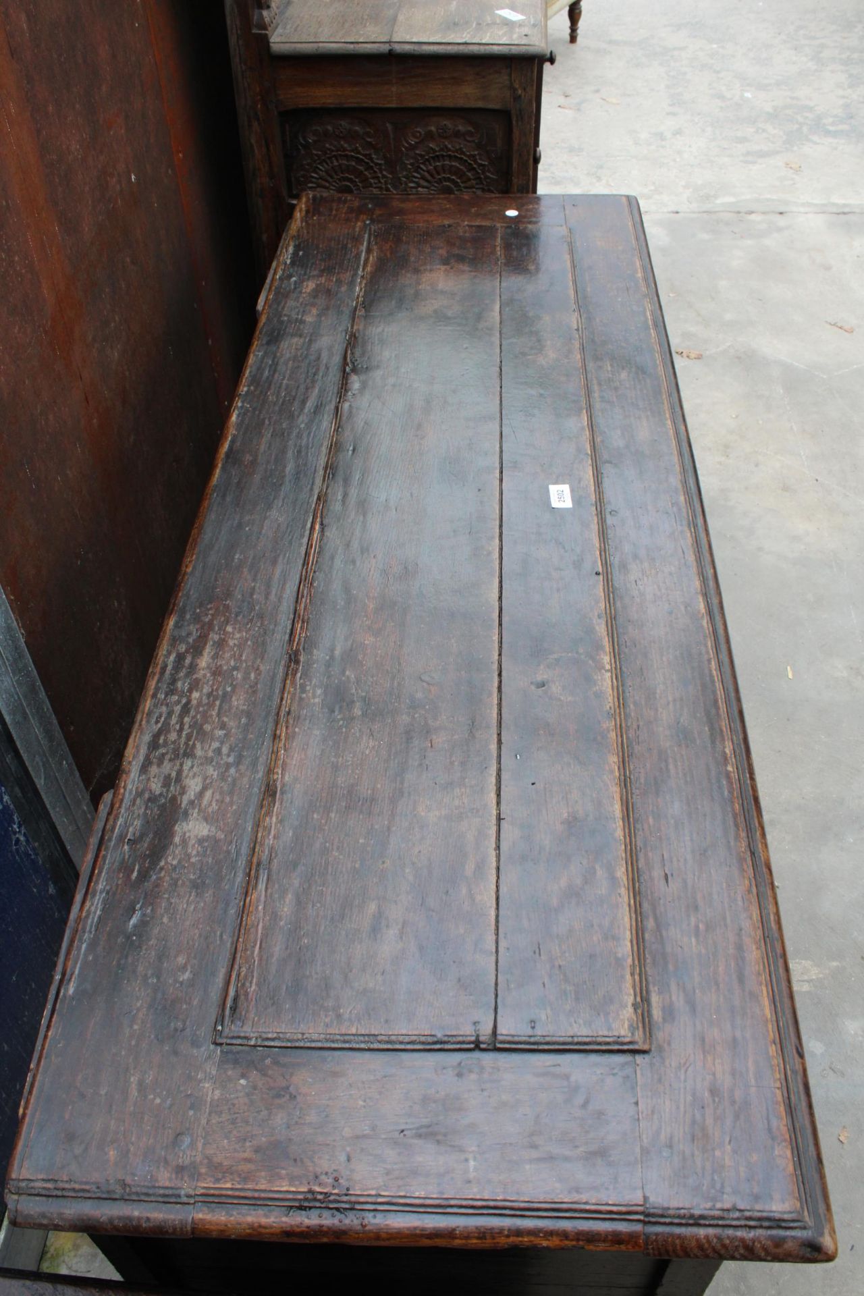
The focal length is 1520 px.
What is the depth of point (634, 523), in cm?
176.8
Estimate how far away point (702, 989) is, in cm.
135.7
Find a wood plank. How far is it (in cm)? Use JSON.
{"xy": [683, 781], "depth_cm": 150.3}
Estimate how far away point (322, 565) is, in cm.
172.6
